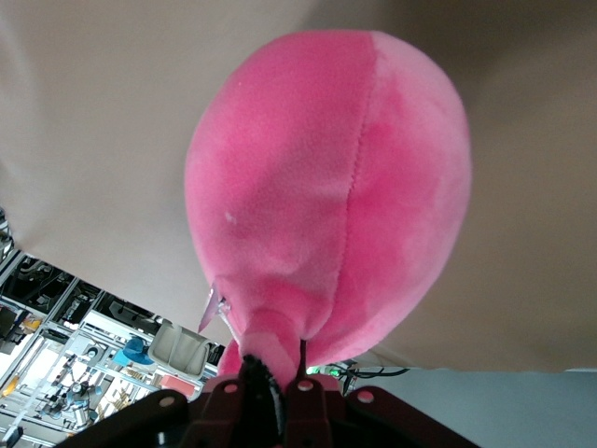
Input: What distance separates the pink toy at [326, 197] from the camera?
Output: 15.5 cm.
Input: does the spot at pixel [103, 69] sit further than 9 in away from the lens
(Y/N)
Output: Y.
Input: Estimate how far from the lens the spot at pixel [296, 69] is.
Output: 16.9 cm.
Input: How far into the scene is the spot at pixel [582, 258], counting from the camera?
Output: 44.8 cm.
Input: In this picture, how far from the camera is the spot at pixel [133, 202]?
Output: 72.9 cm.
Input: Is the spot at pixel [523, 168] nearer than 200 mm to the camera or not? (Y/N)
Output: N.
